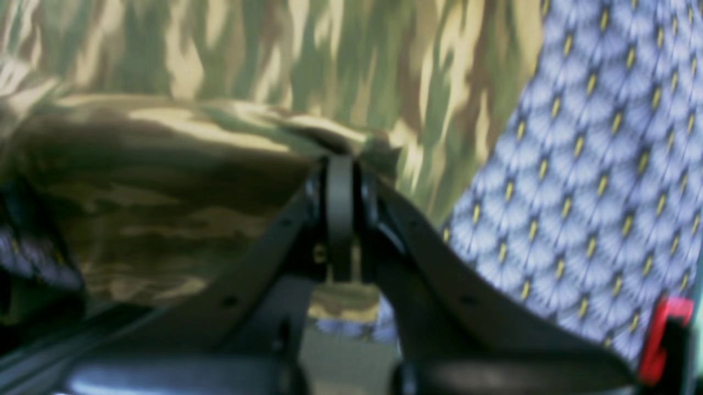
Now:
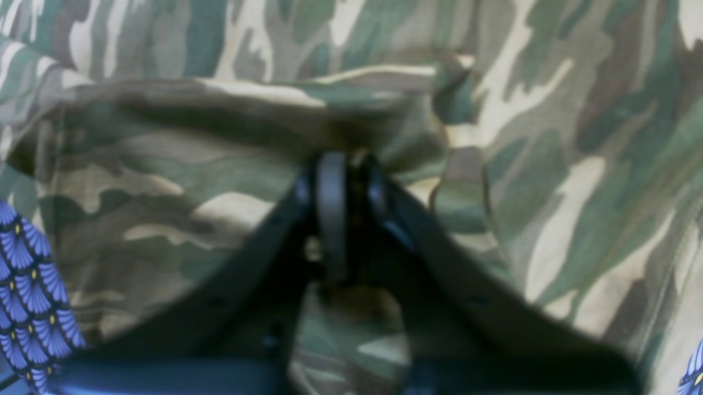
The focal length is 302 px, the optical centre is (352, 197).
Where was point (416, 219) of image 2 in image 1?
on the gripper
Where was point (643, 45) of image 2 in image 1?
out of view
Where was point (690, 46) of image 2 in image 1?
out of view
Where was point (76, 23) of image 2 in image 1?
out of view
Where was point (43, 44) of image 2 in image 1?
out of view
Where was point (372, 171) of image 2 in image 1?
on the gripper
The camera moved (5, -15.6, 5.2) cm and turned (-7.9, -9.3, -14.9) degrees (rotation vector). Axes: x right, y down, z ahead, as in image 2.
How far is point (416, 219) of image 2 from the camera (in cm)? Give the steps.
Match in image 1: it moves with the camera, so can't triangulate
Depth by eye ≈ 8.2 cm
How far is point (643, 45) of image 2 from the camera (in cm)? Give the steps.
Match in image 1: out of view, so can't triangulate
Depth by eye ≈ 9.2 cm
